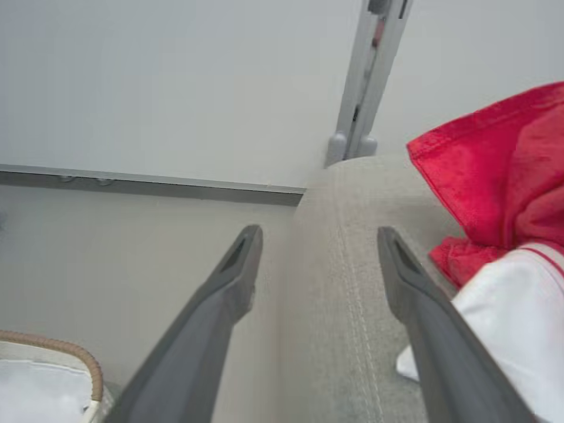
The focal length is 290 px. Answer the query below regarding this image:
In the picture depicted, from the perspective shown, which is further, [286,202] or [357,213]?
[286,202]

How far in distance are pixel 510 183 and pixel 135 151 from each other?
2.296 ft

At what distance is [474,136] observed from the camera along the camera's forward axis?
203mm

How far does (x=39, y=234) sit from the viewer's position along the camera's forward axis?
66.5 cm

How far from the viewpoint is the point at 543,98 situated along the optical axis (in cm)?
16.6

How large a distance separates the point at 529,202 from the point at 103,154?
76.8cm

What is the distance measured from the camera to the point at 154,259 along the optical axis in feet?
2.092

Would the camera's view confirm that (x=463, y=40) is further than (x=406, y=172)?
Yes

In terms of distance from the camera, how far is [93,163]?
695mm

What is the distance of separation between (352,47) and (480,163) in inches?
16.33

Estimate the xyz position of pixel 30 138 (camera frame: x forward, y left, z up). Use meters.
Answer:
(0.654, 0.546, 0.158)

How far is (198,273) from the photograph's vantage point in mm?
620

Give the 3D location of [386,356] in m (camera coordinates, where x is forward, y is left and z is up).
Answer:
(0.193, -0.072, -0.100)

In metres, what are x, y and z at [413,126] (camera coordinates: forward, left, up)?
(0.618, -0.295, 0.192)

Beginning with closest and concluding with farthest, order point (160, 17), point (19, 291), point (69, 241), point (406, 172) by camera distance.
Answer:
point (406, 172) < point (160, 17) < point (19, 291) < point (69, 241)

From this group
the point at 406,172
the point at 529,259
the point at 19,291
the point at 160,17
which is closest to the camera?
the point at 529,259

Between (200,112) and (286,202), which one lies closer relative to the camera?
(200,112)

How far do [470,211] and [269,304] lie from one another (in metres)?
0.456

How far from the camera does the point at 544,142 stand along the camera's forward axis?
15.4 cm

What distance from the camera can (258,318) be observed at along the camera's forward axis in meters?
0.556

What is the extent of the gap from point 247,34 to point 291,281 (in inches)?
17.03

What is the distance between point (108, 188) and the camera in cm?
79.1

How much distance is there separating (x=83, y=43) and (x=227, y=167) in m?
0.340
